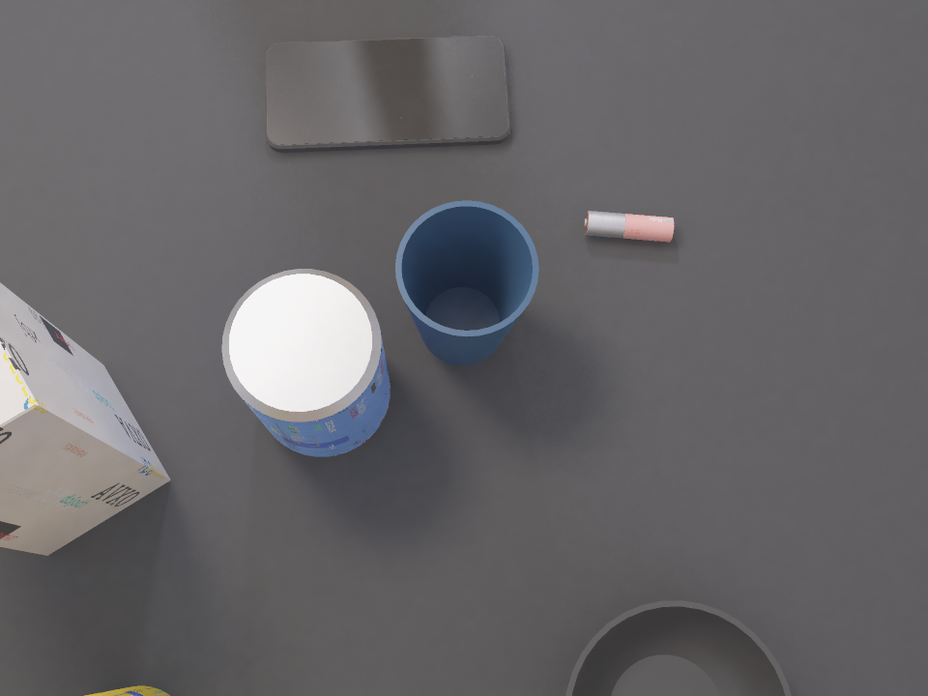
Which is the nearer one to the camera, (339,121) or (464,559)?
(464,559)

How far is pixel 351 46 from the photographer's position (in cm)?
64.2

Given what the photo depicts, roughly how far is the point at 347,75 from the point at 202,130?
93 millimetres

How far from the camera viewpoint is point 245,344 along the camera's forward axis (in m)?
0.488

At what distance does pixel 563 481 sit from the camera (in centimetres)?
58.6

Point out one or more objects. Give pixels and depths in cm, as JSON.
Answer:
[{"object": "can", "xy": [308, 361], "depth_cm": 48.7}, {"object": "battery", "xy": [628, 226], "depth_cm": 61.1}]

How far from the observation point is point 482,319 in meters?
0.605

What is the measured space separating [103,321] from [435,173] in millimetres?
210

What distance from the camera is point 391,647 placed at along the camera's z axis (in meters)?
0.561

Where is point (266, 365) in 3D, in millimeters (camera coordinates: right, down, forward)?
(-91, 8, 486)

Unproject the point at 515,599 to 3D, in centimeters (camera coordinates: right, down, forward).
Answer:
(2.8, 13.5, 56.9)

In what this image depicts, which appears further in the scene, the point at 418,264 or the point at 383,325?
the point at 383,325

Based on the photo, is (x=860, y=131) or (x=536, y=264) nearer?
(x=536, y=264)

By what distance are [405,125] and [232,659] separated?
1.041 ft

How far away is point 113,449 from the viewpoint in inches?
18.86

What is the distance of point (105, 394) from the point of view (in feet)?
1.778

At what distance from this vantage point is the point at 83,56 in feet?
2.116

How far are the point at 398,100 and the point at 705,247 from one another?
20.2cm
